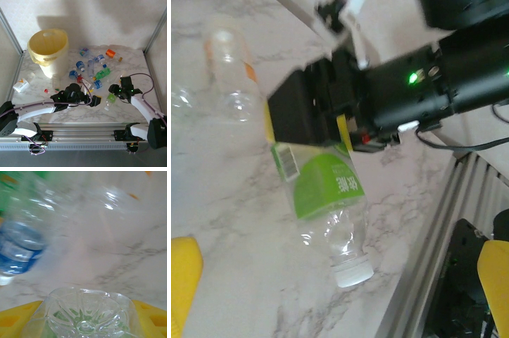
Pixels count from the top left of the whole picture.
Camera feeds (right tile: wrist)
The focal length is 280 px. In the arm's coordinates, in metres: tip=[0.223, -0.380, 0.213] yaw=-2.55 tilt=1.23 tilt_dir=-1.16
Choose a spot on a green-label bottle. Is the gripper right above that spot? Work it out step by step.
Green-label bottle: at (324, 204)
Spot straight below the gripper: (239, 329)
Error right in the picture ~ 0.029 m
Error up in the picture ~ 0.076 m
Picture right, in the arm's axes = (cos(yaw), sin(yaw)) = (cos(-2.55), sin(-2.55)) = (-0.830, -0.558)
Picture up, in the arm's axes = (-sin(yaw), cos(yaw)) = (0.558, -0.830)
Move = error right * picture right + error up * picture up = 0.029 * (-0.830, -0.558) + 0.076 * (0.558, -0.830) = (0.018, -0.079) m
Goal = tip + move = (0.223, -0.380) + (0.018, -0.079) = (0.241, -0.459) m
Length of the move = sqrt(0.018**2 + (-0.079)**2) = 0.081 m
Lined up (within 0.02 m)? 0.081 >= 0.02, so no
